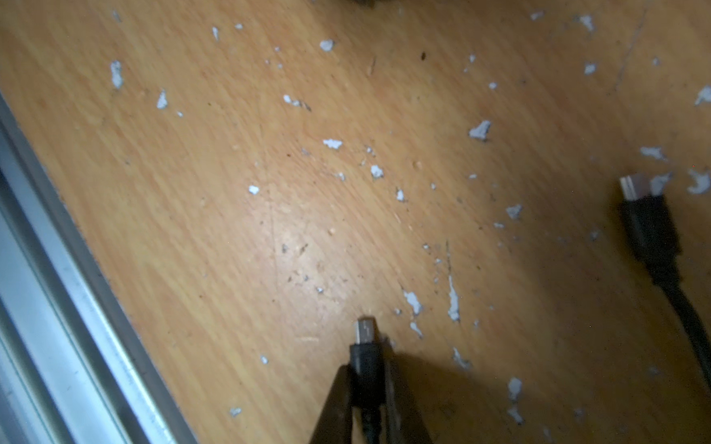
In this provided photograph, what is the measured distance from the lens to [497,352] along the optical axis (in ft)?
0.302

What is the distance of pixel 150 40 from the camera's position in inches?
4.70

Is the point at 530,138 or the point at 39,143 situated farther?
the point at 39,143

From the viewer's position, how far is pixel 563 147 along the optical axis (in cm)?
9.1

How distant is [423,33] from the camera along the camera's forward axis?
0.100 m

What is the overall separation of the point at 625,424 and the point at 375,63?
0.469 ft

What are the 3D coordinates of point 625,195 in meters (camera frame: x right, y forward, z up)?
(0.087, 0.085, 0.008)

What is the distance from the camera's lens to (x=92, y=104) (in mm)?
123

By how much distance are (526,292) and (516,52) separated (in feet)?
0.256

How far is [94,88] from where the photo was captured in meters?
0.123

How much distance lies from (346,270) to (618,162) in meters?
0.098

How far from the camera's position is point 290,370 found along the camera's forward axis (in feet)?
0.342

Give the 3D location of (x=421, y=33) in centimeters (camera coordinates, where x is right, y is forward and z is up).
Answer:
(2.4, 10.0, 6.5)

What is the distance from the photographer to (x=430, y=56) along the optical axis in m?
0.099

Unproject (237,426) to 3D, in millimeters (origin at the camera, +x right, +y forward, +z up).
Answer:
(-47, 107, -76)

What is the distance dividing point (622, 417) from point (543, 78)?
108 mm

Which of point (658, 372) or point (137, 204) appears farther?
point (137, 204)

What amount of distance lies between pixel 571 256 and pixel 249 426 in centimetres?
13.2

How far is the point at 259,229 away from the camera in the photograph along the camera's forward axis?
4.26 inches

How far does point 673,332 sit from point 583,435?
1.66 inches

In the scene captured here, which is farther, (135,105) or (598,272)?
(135,105)
